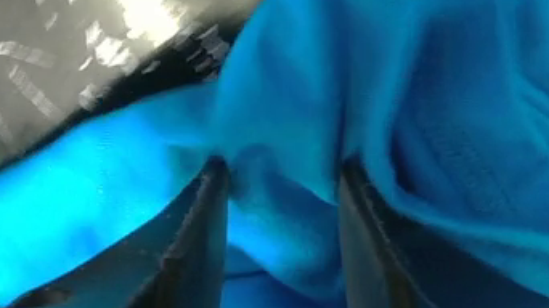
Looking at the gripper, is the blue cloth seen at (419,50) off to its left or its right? right
